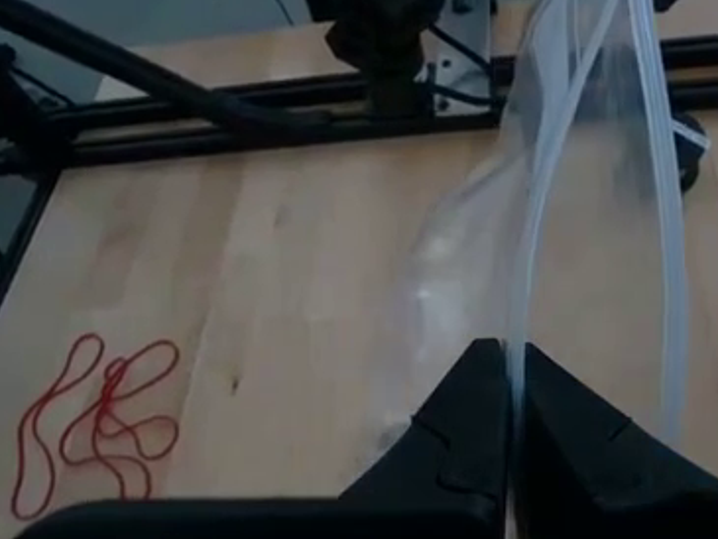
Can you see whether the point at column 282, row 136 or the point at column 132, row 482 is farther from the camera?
the point at column 282, row 136

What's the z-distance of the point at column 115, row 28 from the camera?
221.4cm

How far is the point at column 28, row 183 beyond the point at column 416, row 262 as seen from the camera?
20.4cm

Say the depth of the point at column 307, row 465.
45.2cm

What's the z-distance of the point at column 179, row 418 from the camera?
50.0cm

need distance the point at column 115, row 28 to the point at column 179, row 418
205.4cm

